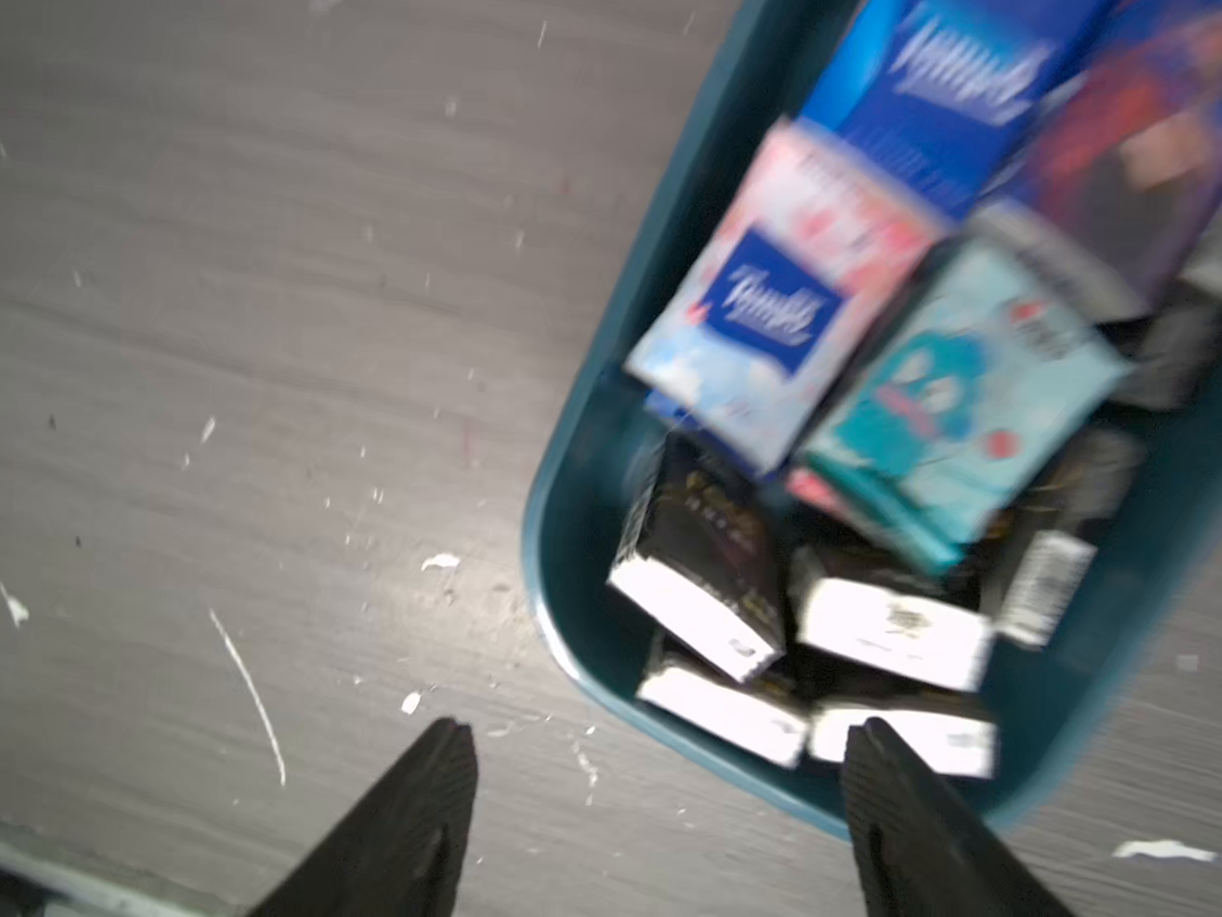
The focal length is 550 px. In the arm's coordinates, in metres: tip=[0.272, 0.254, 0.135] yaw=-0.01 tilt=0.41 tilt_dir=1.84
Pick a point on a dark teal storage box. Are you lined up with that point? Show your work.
Dark teal storage box: at (573, 529)
Going straight down, the gripper lands at: (699, 613)
Error right in the picture ≈ -0.041 m
Error up in the picture ≈ 0.016 m
Picture right, in the arm's axes = (cos(yaw), sin(yaw)) = (cos(-0.01), sin(-0.01)) = (1.000, -0.010)
Picture up, in the arm's axes = (-sin(yaw), cos(yaw)) = (0.010, 1.000)
Move = error right × picture right + error up × picture up = -0.041 × (1.000, -0.010) + 0.016 × (0.010, 1.000) = (-0.041, 0.016) m
Target = tip + move = (0.272, 0.254) + (-0.041, 0.016) = (0.231, 0.270) m
Length of the move = √((-0.041)² + 0.016²) = 0.044 m
Lined up (within 0.02 m)? 0.044 ≥ 0.02, so no
